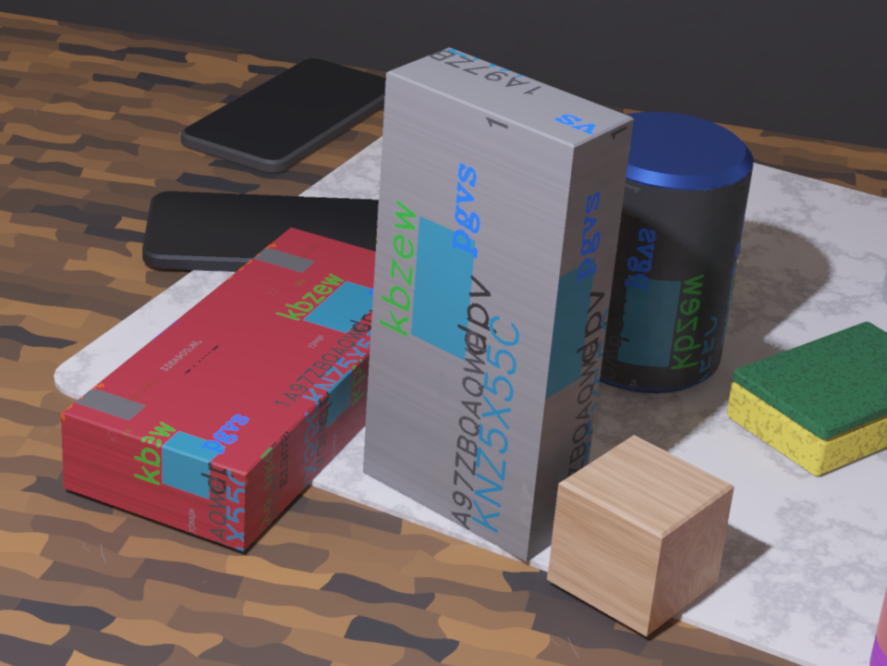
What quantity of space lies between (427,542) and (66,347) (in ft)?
0.70

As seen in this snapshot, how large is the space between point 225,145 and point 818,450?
1.302 ft

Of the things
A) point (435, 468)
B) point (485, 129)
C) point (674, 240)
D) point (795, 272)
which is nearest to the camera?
point (485, 129)

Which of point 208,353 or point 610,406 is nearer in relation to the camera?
point 208,353

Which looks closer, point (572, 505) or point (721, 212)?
point (572, 505)

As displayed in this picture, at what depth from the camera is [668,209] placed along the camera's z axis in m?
0.83

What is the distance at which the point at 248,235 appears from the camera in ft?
3.16

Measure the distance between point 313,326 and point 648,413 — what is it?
0.16m

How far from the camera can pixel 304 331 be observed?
0.83 m

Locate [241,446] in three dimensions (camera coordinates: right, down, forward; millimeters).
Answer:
(-79, 44, 751)

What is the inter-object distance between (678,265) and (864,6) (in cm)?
55.5

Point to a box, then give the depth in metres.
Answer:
[234,396], 0.781 metres

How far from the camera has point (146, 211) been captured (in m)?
1.00

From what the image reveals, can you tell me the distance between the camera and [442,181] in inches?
28.21

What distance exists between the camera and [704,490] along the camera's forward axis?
0.73 meters

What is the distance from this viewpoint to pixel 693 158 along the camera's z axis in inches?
32.96

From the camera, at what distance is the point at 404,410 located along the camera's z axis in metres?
0.78

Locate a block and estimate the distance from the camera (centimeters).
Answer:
(639, 534), 70.9 centimeters

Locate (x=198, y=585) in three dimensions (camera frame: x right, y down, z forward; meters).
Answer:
(-0.094, 0.097, 0.739)
